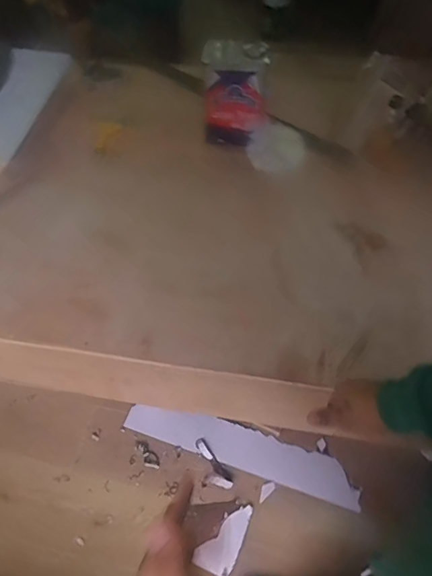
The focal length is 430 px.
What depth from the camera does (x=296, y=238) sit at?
92.9 centimetres

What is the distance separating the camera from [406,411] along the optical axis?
49.7cm

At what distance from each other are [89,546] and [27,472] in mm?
269

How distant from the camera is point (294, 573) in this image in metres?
1.08

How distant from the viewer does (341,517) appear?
114.8 centimetres

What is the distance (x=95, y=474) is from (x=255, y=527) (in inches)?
18.29

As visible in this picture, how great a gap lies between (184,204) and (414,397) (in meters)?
0.70

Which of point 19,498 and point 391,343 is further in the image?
point 19,498

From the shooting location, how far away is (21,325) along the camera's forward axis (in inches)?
32.26

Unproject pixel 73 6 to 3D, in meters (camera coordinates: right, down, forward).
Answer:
(-0.612, -1.211, 1.846)

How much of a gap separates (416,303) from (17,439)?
3.714 feet

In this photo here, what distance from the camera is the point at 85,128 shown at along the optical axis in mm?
1131

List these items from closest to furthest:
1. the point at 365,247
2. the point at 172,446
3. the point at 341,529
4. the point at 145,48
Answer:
the point at 365,247, the point at 341,529, the point at 172,446, the point at 145,48

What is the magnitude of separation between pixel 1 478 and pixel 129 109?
1.10m

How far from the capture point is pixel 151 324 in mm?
850

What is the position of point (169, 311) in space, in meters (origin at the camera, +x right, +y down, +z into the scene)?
(-0.095, 0.047, 0.867)

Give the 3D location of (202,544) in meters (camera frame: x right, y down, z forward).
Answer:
(-0.034, 0.663, 1.107)

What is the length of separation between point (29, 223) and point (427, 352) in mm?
891

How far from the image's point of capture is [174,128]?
1.17 metres

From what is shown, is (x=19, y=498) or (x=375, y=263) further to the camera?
(x=19, y=498)

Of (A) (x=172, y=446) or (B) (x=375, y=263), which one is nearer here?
(B) (x=375, y=263)

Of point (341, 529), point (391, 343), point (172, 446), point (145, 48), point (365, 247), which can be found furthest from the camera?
point (145, 48)

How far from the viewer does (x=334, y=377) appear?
2.564 feet
